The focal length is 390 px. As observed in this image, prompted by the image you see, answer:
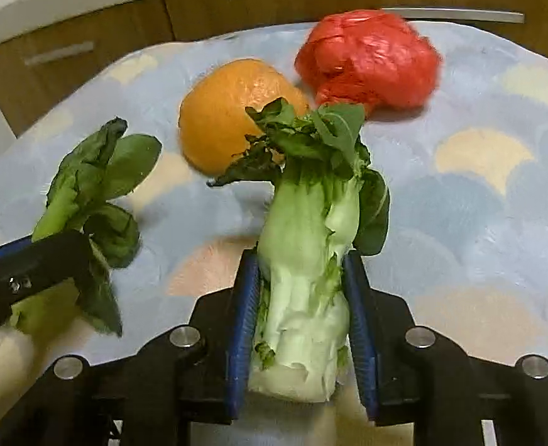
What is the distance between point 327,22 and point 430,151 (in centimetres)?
10.3

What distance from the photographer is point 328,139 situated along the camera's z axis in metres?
0.113

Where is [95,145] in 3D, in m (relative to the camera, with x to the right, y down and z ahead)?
(-0.078, -0.031, 0.153)

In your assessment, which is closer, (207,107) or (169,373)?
(169,373)

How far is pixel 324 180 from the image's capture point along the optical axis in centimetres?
12.1

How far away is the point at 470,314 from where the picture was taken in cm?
13.8

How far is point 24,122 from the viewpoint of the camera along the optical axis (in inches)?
21.63

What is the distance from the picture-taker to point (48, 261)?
0.131m

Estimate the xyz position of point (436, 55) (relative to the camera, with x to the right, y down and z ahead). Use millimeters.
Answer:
(98, -99, 203)

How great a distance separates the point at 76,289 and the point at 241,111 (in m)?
0.123

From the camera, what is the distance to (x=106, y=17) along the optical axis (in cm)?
37.1

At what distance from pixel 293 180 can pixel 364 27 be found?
0.140 metres

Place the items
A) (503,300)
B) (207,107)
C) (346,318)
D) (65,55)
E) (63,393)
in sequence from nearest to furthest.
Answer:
(63,393), (346,318), (503,300), (207,107), (65,55)

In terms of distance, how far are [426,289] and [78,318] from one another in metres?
0.162

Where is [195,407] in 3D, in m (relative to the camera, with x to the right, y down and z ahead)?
(-0.016, 0.037, 0.069)

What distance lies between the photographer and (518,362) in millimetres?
67

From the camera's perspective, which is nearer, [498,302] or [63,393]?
[63,393]

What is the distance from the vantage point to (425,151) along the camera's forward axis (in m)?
0.197

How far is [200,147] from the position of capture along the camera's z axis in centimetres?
20.9

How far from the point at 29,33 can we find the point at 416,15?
48.3cm

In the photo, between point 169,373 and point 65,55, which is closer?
point 169,373

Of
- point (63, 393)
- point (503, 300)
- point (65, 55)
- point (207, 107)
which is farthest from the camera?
point (65, 55)

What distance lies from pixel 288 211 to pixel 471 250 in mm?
91
